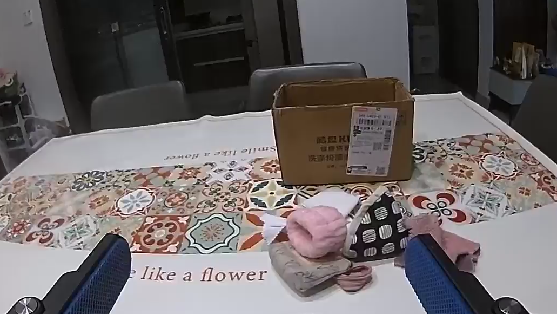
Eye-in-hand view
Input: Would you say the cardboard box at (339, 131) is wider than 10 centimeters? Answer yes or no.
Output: Yes.
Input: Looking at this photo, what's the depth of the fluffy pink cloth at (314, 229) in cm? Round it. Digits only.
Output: 38
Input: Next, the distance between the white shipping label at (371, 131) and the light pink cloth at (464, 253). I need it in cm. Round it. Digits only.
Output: 24
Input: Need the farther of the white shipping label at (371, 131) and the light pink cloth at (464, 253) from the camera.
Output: white shipping label
